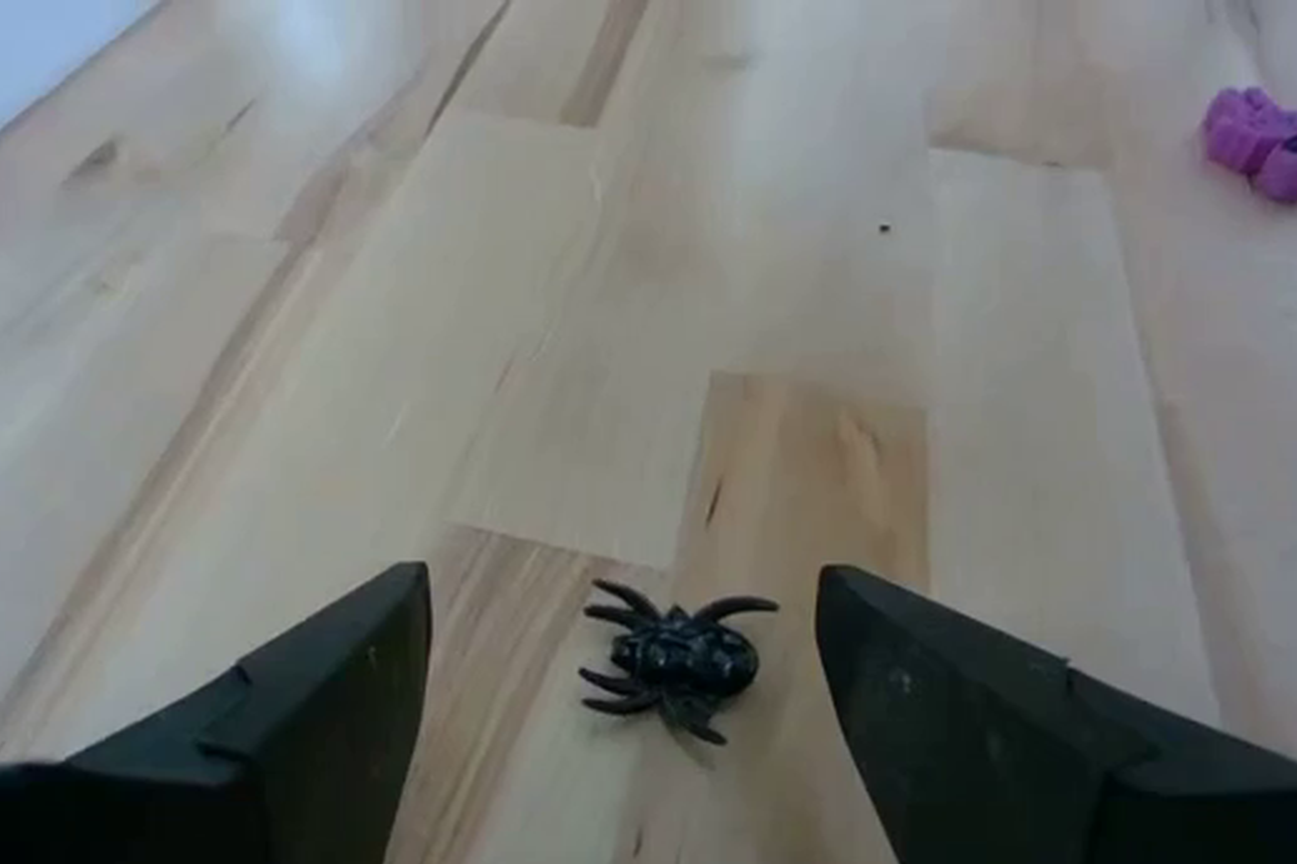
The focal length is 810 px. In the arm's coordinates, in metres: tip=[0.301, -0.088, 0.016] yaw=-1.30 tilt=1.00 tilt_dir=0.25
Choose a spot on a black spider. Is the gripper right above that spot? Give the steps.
Black spider: pixel (687, 659)
Spot straight below the gripper: (613, 669)
Offset right in the picture ≈ 0.012 m
Offset up in the picture ≈ 0.001 m
Picture right, in the arm's axes = (cos(yaw), sin(yaw)) = (cos(-1.30), sin(-1.30)) = (0.267, -0.964)
Picture up, in the arm's axes = (-sin(yaw), cos(yaw)) = (0.964, 0.267)
Move = offset right × picture right + offset up × picture up = 0.012 × (0.267, -0.964) + 0.001 × (0.964, 0.267) = (0.004, -0.011) m
New position = tip + move = (0.301, -0.088) + (0.004, -0.011) = (0.305, -0.099) m
Distance to move = √(0.004² + (-0.011)²) = 0.012 m
Lined up (within 0.02 m)? 0.012 < 0.02, so yes
